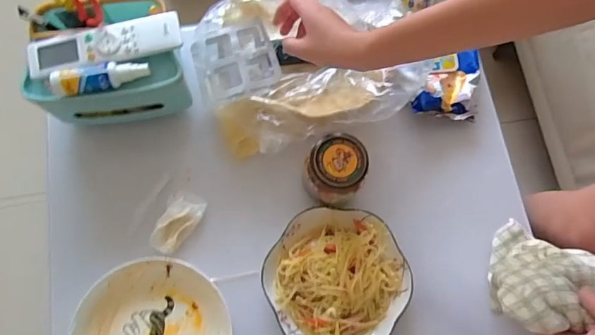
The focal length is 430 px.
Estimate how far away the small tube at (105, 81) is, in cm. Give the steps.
Edges: (49, 87), (150, 70)
Real size parallel to the image plane ≈ 12.8 cm
Apparent size = √((150 - 49)² + (87 - 70)²) = 102 px
Distance = focal length × real size / apparent size = 430 × 12.8 / 102 = 54.0 cm
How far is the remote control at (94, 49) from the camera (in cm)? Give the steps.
Edges: (27, 61), (179, 28)
Real size parallel to the image plane ≈ 19.7 cm
Apparent size = √((179 - 27)² + (61 - 28)²) = 156 px
Distance = focal length × real size / apparent size = 430 × 19.7 / 156 = 54.3 cm
